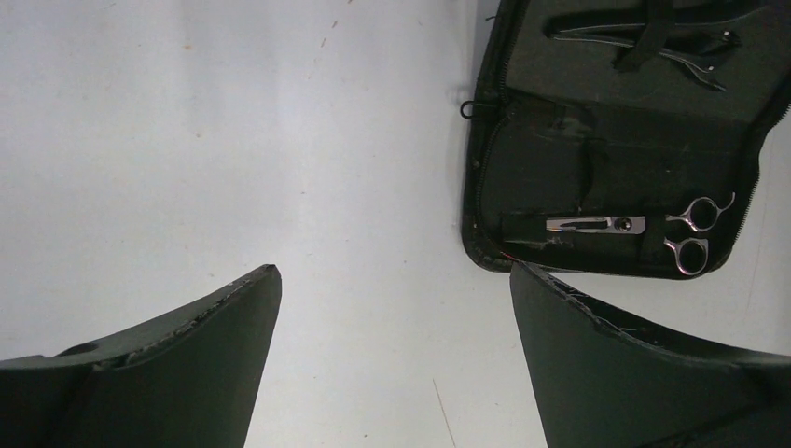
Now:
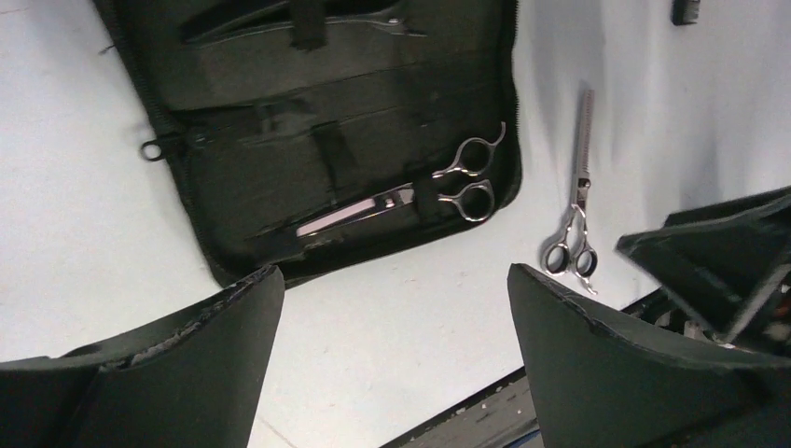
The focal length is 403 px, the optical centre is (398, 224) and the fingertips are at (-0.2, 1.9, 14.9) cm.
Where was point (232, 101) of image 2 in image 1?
[544, 93]
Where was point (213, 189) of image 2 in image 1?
[496, 159]
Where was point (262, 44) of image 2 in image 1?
[595, 53]
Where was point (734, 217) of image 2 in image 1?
out of view
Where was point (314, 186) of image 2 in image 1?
[568, 189]
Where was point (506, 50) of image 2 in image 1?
[763, 129]
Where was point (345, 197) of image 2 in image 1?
[588, 208]
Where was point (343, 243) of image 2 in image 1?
[572, 248]
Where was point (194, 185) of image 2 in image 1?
[491, 150]
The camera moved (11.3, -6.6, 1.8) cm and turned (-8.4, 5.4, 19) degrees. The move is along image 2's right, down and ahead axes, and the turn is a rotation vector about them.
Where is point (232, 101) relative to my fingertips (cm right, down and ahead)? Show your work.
Same point in image 1: (544, 93)
Lens distortion: small
Corrected for the turn = (544, 93) rotated by (8.4, -5.4, -19) degrees = (449, -8)
Shift in x = 449 - 232 = 217 px
Pixels from centre = 449 - 398 = 51 px
Depth = (focal length * move right - pixels from centre * move ahead) / shift = (403 * 11.3 - 51 * 1.8) / 217 = (4553.9 - 91.8) / 217 = 4462.1 / 217 = 20.6 cm
Right of the camera = (x - centre x) * depth / focal length = (232 - 398) * 20.6 / 403 = -8.5 cm
Down from the camera = (y - centre y) * depth / focal length = (101 - 224) * 20.6 / 403 = -6.3 cm
From the fingertips = (right, down, depth) - fingertips = (-8.5, -6.3, 20.6) - (-0.2, 1.9, 14.9) = (-8.3, -8.2, 5.7) cm
Between the fingers? no
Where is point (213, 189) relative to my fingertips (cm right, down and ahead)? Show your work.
Same point in image 1: (496, 159)
Lens distortion: small
Corrected for the turn = (496, 159) rotated by (8.4, -5.4, -19) degrees = (423, 76)
Shift in x = 423 - 213 = 210 px
Pixels from centre = 423 - 398 = 25 px
Depth = (focal length * move right - pixels from centre * move ahead) / shift = (403 * 11.3 - 25 * 1.8) / 210 = (4553.9 - 45) / 210 = 4508.9 / 210 = 21.5 cm
Right of the camera = (x - centre x) * depth / focal length = (213 - 398) * 21.5 / 403 = -9.9 cm
Down from the camera = (y - centre y) * depth / focal length = (189 - 224) * 21.5 / 403 = -1.9 cm
From the fingertips = (right, down, depth) - fingertips = (-9.9, -1.9, 21.5) - (-0.2, 1.9, 14.9) = (-9.7, -3.8, 6.6) cm
Between the fingers? no
